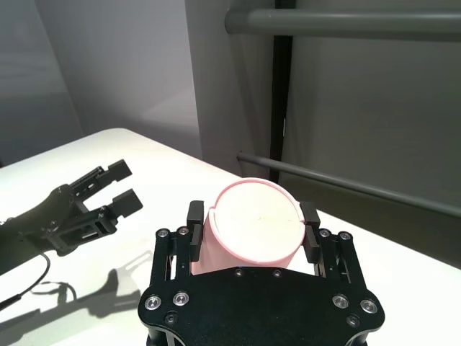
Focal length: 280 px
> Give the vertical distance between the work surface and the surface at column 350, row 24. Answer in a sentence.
It's 0.227 m up.
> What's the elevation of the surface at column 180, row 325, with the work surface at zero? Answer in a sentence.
It's 0.194 m up.
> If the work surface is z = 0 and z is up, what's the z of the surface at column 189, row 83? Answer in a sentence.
It's 0.127 m up.
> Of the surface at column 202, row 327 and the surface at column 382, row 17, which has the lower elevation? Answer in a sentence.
It's the surface at column 202, row 327.
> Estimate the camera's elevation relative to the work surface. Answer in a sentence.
The camera is at 0.287 m.
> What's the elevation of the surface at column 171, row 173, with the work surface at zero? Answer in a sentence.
Its height is 0.000 m.
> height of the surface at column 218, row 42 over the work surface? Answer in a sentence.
Its height is 0.190 m.
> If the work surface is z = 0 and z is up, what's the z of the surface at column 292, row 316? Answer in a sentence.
Its height is 0.192 m.
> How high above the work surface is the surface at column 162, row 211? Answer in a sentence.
It's 0.000 m up.
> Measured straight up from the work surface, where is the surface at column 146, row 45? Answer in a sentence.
Its height is 0.192 m.
